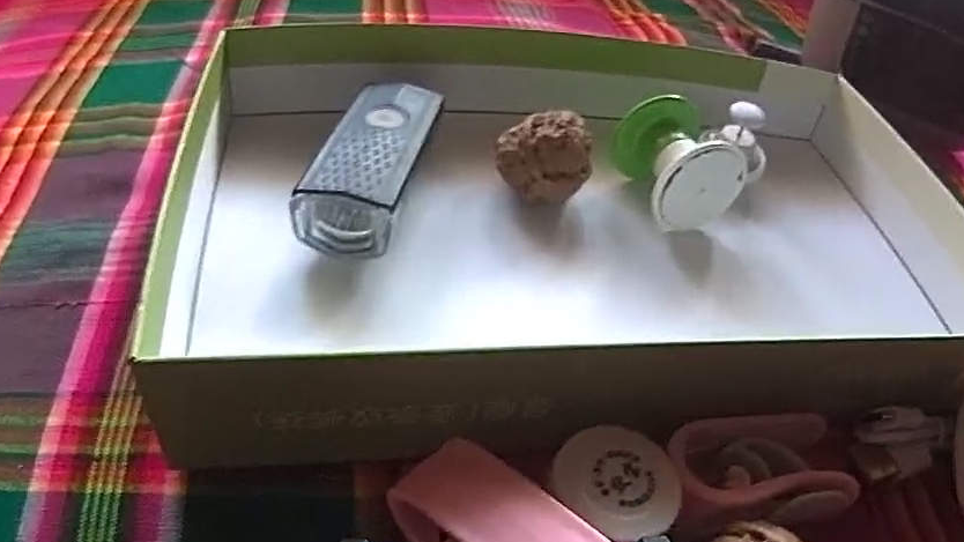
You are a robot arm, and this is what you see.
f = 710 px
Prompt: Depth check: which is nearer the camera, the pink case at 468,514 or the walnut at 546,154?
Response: The pink case is nearer.

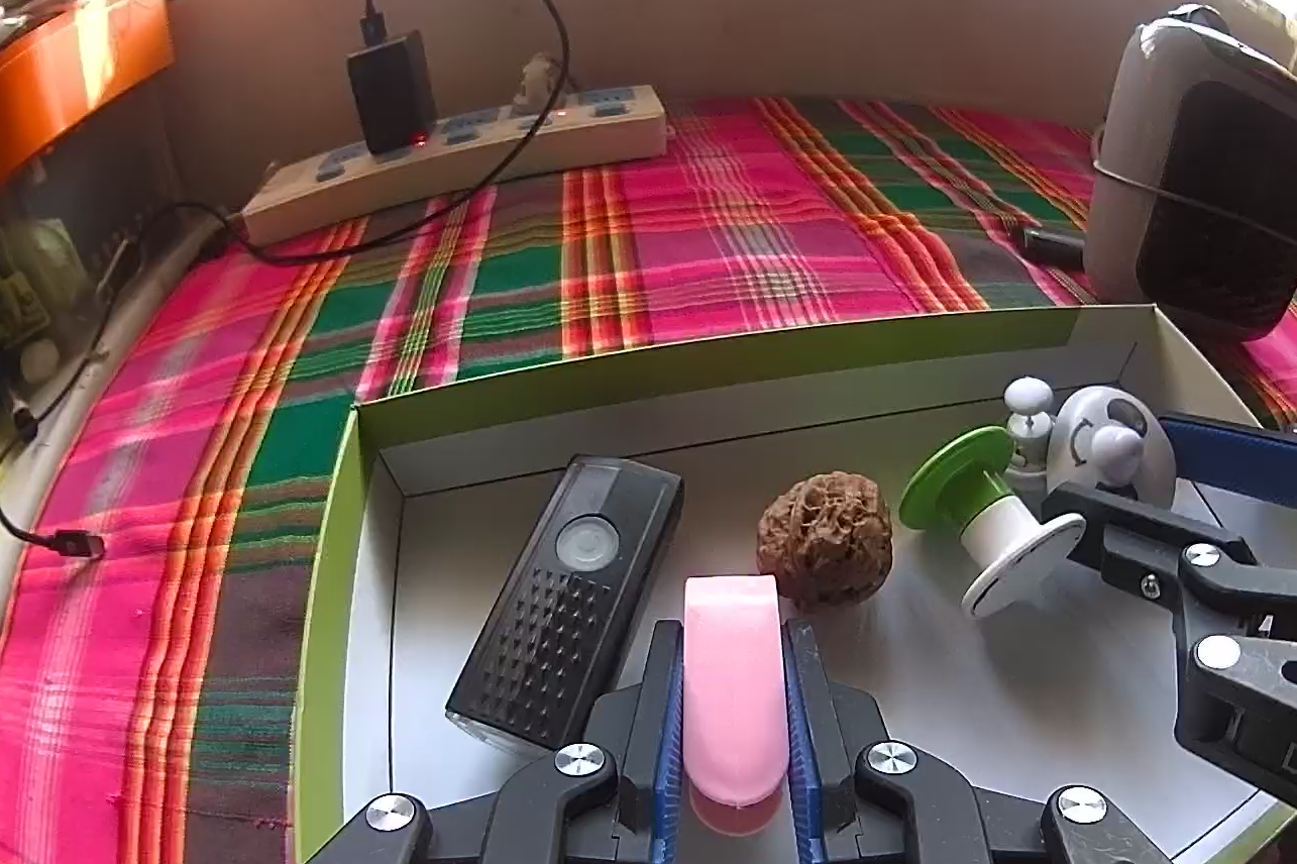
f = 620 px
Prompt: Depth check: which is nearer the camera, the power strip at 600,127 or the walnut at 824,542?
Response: The walnut is nearer.

